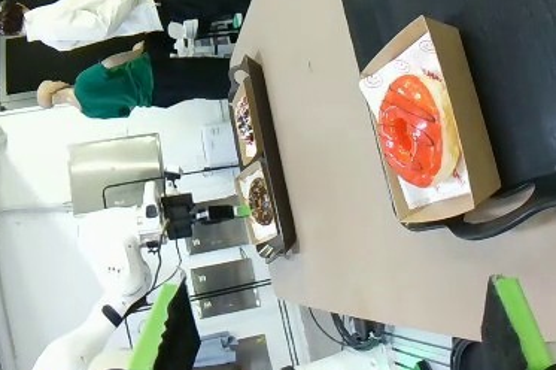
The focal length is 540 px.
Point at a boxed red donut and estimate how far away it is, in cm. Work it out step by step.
Location: (416, 85)
Endpoints: (401, 30), (453, 215)
Span in the image = √((453 − 401)² + (215 − 30)²) = 192 px
Real span ≈ 14.8 cm
Distance from the camera = focal length × real span / span in the image = 540 × 14.8 / 192 = 41.6 cm
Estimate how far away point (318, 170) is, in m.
0.788
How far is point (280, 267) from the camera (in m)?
1.123
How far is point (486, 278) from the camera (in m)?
0.421
